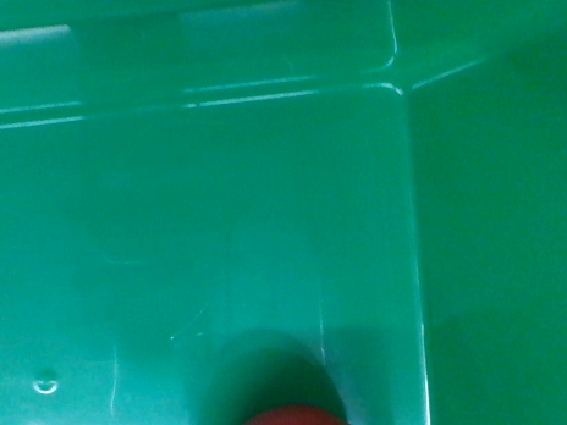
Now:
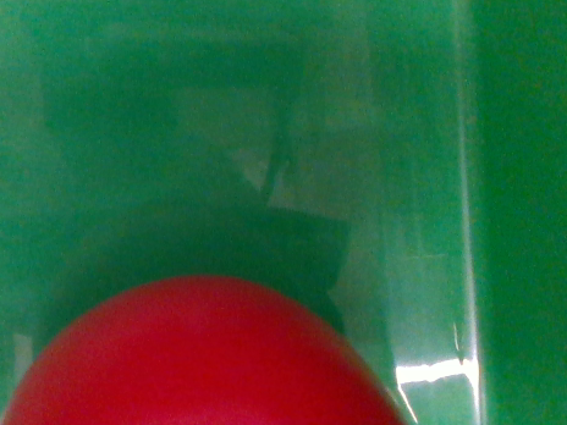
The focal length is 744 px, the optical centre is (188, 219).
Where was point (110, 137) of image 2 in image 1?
[256, 334]
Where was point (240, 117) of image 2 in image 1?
[315, 326]
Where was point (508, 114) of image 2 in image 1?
[438, 331]
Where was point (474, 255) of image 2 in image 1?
[427, 393]
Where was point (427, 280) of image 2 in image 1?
[404, 404]
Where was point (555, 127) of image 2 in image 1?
[454, 343]
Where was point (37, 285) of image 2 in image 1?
[219, 401]
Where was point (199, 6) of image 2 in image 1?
[298, 279]
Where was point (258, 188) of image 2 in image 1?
[323, 358]
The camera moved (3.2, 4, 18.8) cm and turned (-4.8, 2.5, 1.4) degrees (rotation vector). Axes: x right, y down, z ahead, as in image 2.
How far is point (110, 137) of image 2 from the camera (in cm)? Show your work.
Same point in image 1: (256, 334)
Lens distortion: small
With the camera's turn undone = (256, 334) rotated by (4.8, -2.5, -1.4) degrees = (225, 269)
Shift in y = 269 - 137 = 132 px
Pixels from centre = 269 - 219 = 50 px
Depth = (focal length * move down - pixels from centre * move ahead) / shift = (744 * 4 - 50 * 18.8) / 132 = (2976 - 940) / 132 = 2036 / 132 = 15.4 cm
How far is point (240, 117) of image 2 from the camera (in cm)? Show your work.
Same point in image 1: (315, 326)
Lens distortion: small
With the camera's turn undone = (315, 326) rotated by (4.8, -2.5, -1.4) degrees = (283, 260)
Shift in y = 260 - 117 = 143 px
Pixels from centre = 260 - 219 = 41 px
Depth = (focal length * move down - pixels from centre * move ahead) / shift = (744 * 4 - 41 * 18.8) / 143 = (2976 - 770.8) / 143 = 2205.2 / 143 = 15.4 cm
